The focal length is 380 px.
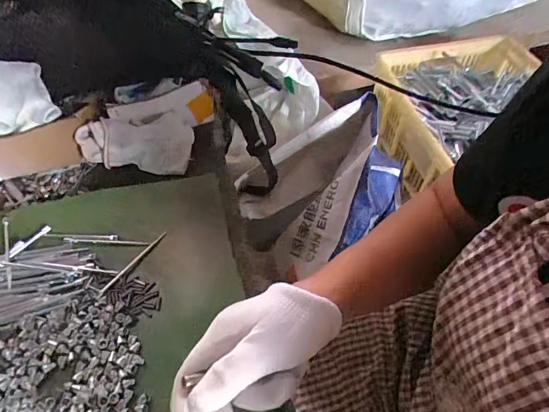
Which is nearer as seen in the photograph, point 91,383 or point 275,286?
point 275,286

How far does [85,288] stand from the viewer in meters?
0.357

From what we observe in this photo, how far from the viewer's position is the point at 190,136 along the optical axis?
1.525 feet

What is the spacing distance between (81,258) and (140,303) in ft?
0.271

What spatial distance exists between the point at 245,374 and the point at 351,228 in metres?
0.347

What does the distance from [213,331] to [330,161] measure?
18.07 inches

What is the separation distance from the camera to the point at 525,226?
222 millimetres

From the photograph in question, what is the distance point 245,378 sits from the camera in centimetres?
23.6

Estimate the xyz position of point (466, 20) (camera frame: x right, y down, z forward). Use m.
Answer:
(0.641, -0.620, 1.257)

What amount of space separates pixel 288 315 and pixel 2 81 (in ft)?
1.119

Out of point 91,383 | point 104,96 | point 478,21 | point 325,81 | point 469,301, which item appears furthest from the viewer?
point 478,21

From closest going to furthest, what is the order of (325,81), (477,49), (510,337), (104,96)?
(510,337)
(104,96)
(477,49)
(325,81)

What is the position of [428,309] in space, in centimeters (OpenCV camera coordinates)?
(16.6, 11.1, 40.6)

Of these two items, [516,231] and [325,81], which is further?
[325,81]

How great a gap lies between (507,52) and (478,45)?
7.1 centimetres

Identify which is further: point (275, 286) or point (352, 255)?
point (352, 255)

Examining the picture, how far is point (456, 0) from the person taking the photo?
3.771ft

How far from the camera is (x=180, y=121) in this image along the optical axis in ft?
1.514

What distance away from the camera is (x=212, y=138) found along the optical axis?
48.1cm

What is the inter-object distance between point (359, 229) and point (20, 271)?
0.416 metres

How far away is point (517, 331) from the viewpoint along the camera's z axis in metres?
0.214

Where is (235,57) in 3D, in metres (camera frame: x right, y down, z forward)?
(-0.044, -0.169, 0.429)

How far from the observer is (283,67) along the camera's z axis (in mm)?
617
